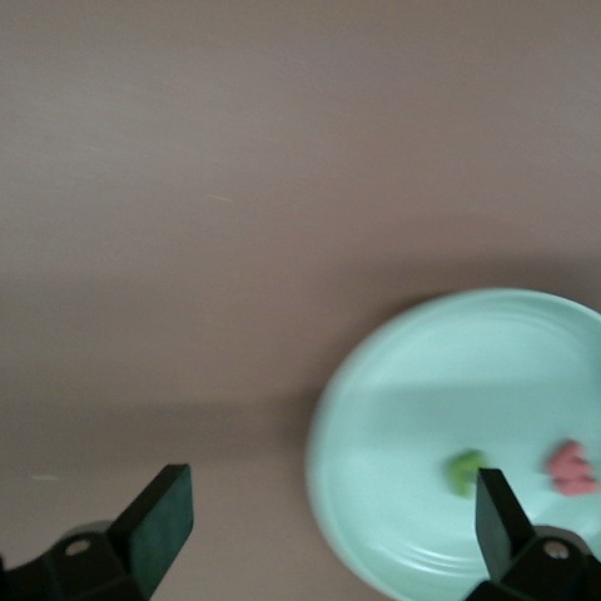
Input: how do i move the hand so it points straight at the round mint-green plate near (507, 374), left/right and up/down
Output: Right by 3.5 in, up by 0.2 in.
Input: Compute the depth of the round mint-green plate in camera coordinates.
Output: 10.8 in.
